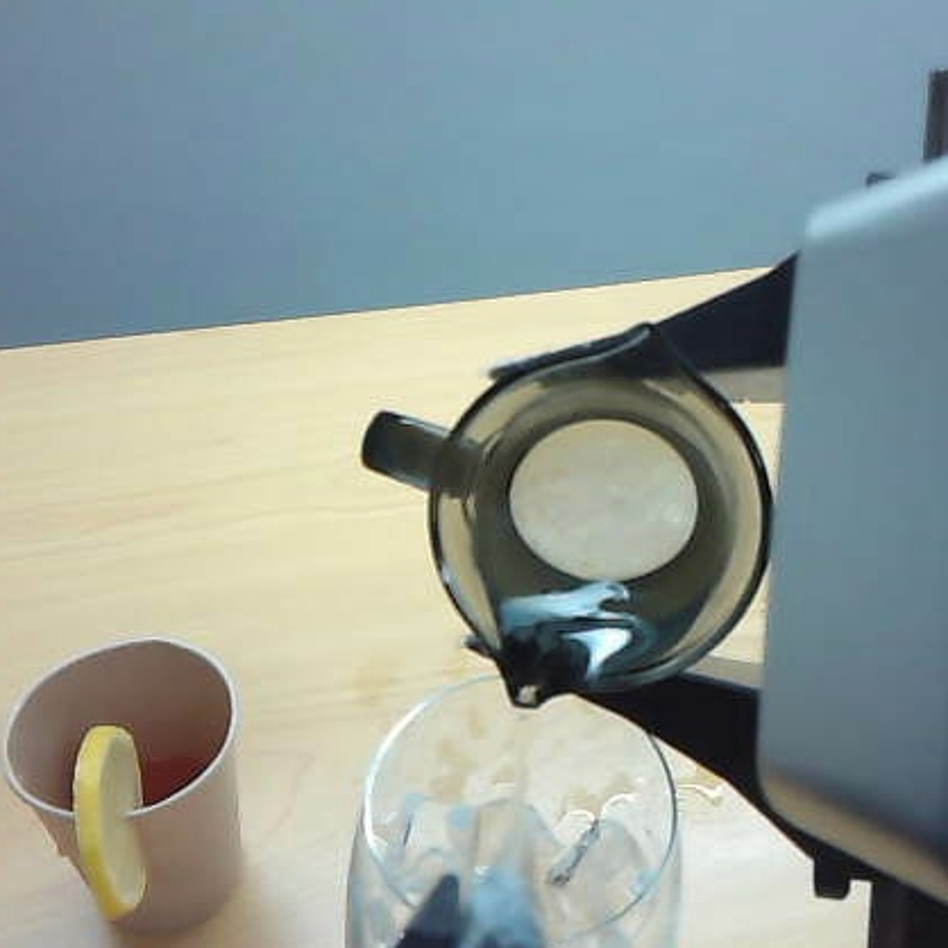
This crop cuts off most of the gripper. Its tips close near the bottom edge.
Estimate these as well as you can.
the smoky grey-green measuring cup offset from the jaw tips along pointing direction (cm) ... 10.4
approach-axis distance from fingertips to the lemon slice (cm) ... 15.3
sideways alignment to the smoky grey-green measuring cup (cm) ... right by 1.6
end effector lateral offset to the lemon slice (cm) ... left by 12.7
